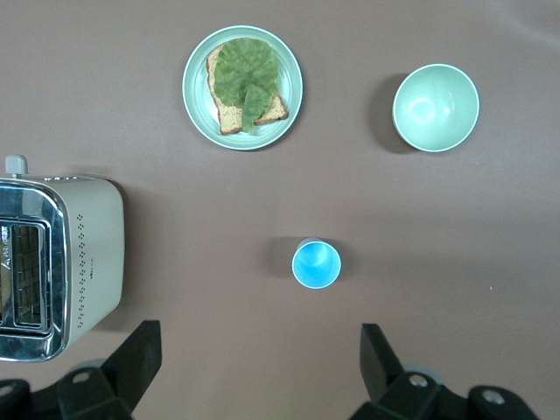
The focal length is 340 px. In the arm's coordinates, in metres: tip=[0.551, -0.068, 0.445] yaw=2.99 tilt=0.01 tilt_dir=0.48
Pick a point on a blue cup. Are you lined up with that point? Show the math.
Blue cup: pixel (316, 262)
Going straight down, the gripper lands at: (280, 224)
Offset right in the picture ~ 0.063 m
Offset up in the picture ~ -0.069 m
Picture right, in the arm's axes = (cos(yaw), sin(yaw)) = (cos(2.99), sin(2.99)) = (-0.989, 0.151)
Picture up, in the arm's axes = (-sin(yaw), cos(yaw)) = (-0.151, -0.989)
Move = offset right * picture right + offset up * picture up = 0.063 * (-0.989, 0.151) + (-0.069) * (-0.151, -0.989) = (-0.052, 0.078) m
Goal = tip + move = (0.551, -0.068) + (-0.052, 0.078) = (0.499, 0.010) m
Length of the move = sqrt((-0.052)**2 + 0.078**2) = 0.094 m
Lined up (within 0.02 m)? 0.094 >= 0.02, so no
